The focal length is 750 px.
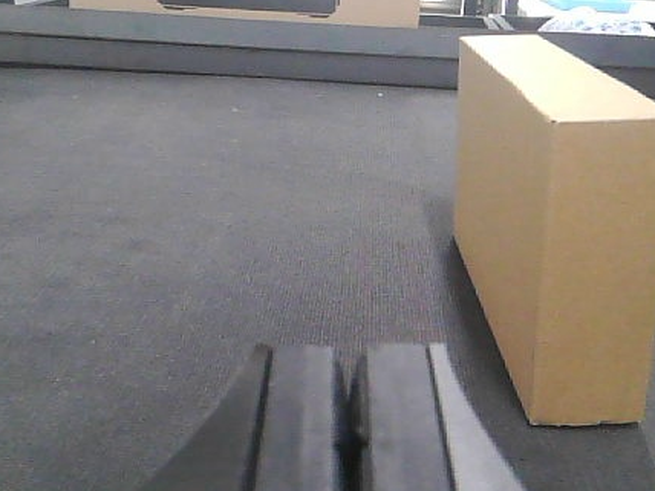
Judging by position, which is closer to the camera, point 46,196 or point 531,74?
point 531,74

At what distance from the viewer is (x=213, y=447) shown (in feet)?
0.299

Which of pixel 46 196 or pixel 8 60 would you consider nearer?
pixel 46 196

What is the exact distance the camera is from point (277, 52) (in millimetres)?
1015

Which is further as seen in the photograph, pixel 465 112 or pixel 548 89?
pixel 465 112

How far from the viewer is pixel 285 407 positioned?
9.6cm

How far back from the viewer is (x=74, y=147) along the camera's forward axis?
73.0 centimetres

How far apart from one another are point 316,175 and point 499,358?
0.313 meters

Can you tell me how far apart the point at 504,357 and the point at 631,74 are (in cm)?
72.3

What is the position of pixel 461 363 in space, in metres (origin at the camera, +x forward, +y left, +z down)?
(0.415, -0.072, 0.063)

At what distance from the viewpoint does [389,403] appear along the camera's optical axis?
0.316ft

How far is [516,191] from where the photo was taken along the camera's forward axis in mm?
377

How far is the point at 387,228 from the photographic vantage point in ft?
1.908

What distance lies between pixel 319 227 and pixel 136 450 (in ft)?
0.874

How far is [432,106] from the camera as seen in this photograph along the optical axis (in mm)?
931

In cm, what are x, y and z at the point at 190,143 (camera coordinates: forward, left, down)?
(75.5, 13.6, -10.2)

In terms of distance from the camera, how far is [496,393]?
0.390 metres

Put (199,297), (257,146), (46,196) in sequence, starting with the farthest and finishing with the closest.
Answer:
(257,146), (46,196), (199,297)

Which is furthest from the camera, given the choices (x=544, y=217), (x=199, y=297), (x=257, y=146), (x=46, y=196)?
(x=257, y=146)

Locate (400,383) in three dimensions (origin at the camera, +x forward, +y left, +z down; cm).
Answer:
(10.0, -0.9, 1.8)

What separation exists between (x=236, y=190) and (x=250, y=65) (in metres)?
0.434

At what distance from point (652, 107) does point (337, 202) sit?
1.068 ft

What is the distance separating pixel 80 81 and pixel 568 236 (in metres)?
0.794
